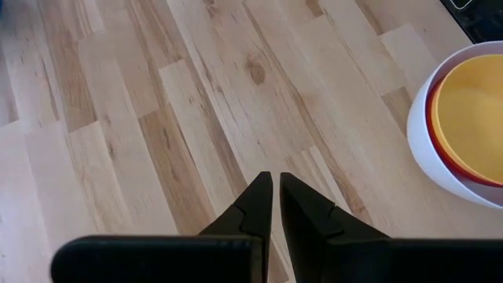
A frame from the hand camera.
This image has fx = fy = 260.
**Question:** tcp to the pink-red bowl at (430, 123) along the approach axis, how far
Report lengths in centimetres.
**Answer:** 12.7 cm

**Question:** Before grasping the pink-red bowl at (430, 123), does the gripper need to go left? Write 1 for yes and 0 for no.
**Answer:** 0

